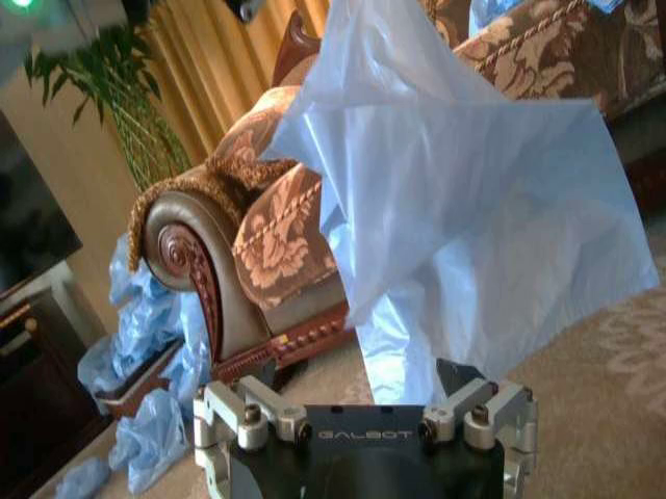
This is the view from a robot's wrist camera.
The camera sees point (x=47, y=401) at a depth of 1.7 meters.
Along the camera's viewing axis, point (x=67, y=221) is 2.0 meters out.
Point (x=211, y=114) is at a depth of 2.6 meters.
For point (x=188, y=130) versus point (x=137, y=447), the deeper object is point (x=188, y=130).
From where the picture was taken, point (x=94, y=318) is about 2.1 meters away.
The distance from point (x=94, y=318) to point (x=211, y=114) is 1.3 meters.
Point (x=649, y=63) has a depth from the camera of 0.6 meters.
